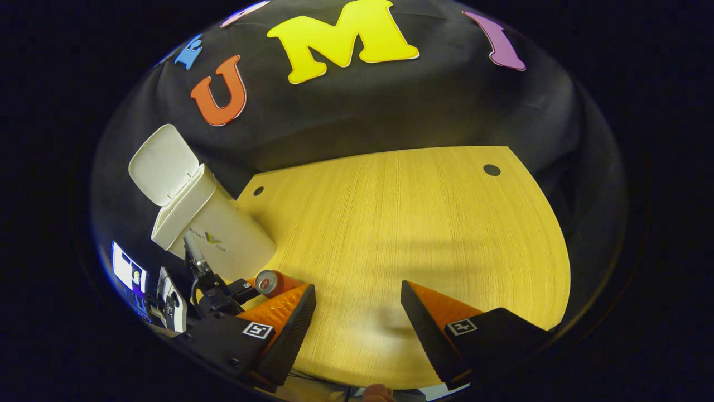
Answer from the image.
Question: If you stretched a string from the surface at (433,318) straight to the surface at (308,225), how long would it be? Give it in cm.
Answer: 41.1 centimetres

Question: Is the surface at (395,170) located more distant from the camera compared to the surface at (433,318)? Reply YES or NO.
Answer: YES

Question: Could you check which is nearer to the camera, the surface at (395,148) or the surface at (308,225)?
Answer: The surface at (308,225)

Question: How far from the camera would you say the surface at (449,166) is? Give it in cm.
Answer: 46.3 centimetres

Question: Looking at this photo, is the surface at (364,340) or the surface at (478,94) farther from where the picture was taken?
Answer: The surface at (478,94)

